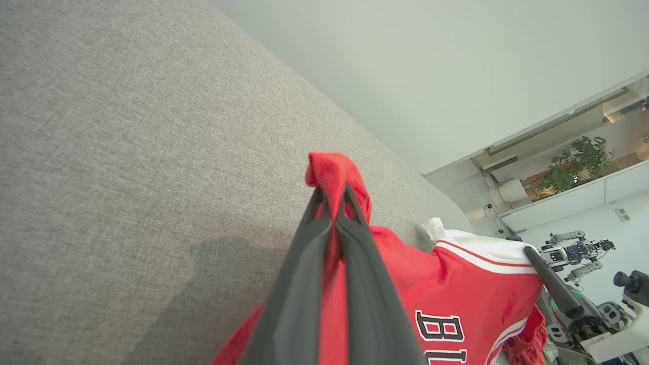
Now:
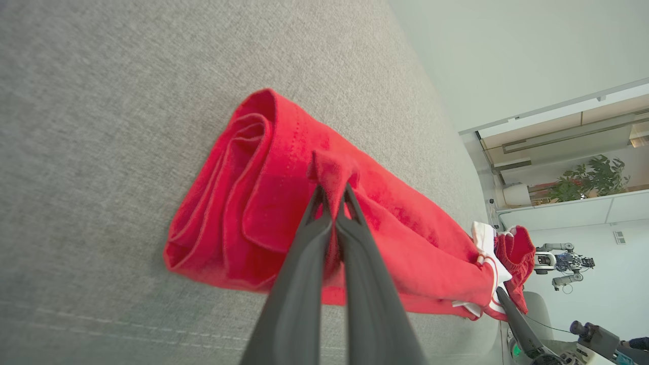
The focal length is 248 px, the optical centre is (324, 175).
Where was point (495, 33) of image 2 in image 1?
[448, 79]
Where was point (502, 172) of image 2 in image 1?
[492, 172]
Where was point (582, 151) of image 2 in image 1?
[563, 138]
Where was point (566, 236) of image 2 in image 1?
[572, 225]
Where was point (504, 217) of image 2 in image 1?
[506, 220]
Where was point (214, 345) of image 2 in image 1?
out of view
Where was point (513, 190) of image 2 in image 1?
[508, 187]
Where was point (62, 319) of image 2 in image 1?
out of view
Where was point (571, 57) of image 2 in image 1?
[530, 85]
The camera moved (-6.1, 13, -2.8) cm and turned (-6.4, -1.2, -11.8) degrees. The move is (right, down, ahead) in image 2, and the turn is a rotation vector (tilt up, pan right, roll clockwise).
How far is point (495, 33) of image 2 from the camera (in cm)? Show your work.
Same point in image 1: (448, 79)
Lens distortion: too large to triangulate
Estimated depth ≈ 63.1 cm
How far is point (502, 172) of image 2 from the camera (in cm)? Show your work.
Same point in image 1: (492, 172)
Lens distortion: small
Corrected for the turn = (492, 172) rotated by (6.4, 1.2, 11.8) degrees = (499, 180)
Parallax in y = 180 − 172 = 8 px, too small to triangulate
Estimated depth ≈ 363.6 cm
